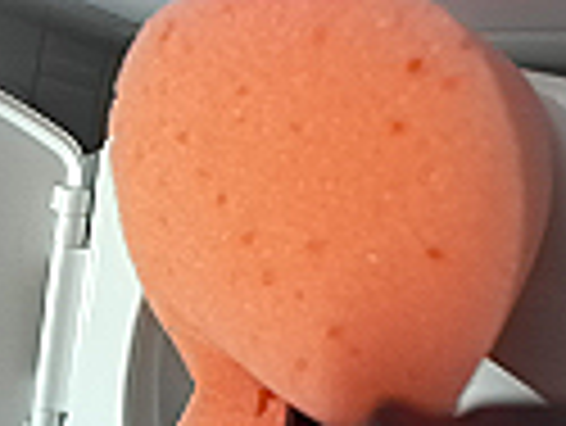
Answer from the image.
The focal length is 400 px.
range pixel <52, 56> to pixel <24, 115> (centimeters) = 28
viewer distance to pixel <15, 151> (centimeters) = 26
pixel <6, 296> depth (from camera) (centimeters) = 28
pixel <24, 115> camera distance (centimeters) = 25
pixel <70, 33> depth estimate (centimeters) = 49
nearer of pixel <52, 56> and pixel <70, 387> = pixel <70, 387>
